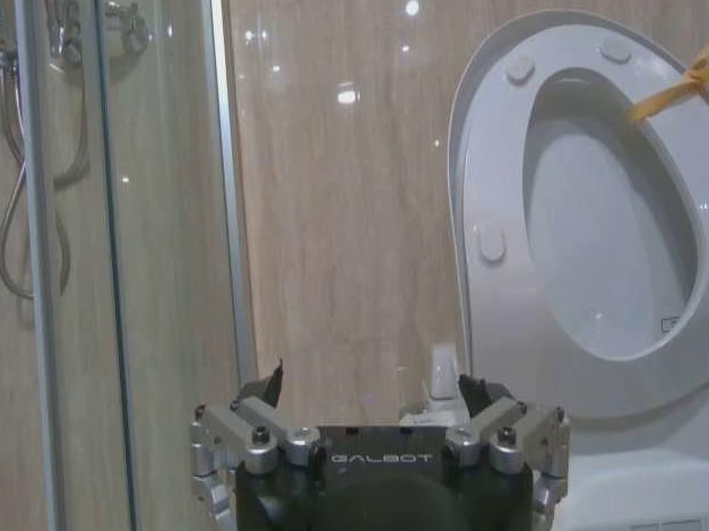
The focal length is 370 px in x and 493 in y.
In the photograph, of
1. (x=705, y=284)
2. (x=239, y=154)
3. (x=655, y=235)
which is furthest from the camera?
(x=239, y=154)

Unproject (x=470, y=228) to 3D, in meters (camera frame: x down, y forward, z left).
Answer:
(-0.035, 0.470, -0.148)

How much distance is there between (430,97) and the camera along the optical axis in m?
0.821

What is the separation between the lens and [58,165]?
1.251 feet

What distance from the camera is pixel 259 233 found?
81.6 cm

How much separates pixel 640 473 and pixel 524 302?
21.6cm

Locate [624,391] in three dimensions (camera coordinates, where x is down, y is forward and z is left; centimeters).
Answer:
(11.5, 43.7, -32.7)

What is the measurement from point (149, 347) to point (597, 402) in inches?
22.40

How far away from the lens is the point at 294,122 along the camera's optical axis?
842 mm

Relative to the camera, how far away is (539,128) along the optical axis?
0.548 meters

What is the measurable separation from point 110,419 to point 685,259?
734 millimetres

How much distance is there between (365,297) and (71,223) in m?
0.523

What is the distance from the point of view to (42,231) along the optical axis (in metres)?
0.355

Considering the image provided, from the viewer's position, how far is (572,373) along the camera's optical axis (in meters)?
0.443

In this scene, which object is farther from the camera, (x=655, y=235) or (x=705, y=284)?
(x=655, y=235)

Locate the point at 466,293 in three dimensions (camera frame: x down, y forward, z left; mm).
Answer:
(26, 453, -137)

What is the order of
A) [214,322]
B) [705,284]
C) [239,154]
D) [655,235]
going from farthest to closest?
1. [239,154]
2. [214,322]
3. [655,235]
4. [705,284]

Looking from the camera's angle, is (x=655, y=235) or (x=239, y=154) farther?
(x=239, y=154)

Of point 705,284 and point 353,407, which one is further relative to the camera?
point 353,407

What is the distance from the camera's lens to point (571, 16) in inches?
21.84

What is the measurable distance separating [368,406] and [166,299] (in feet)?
1.378

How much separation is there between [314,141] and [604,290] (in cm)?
59.8

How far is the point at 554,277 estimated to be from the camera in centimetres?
52.4
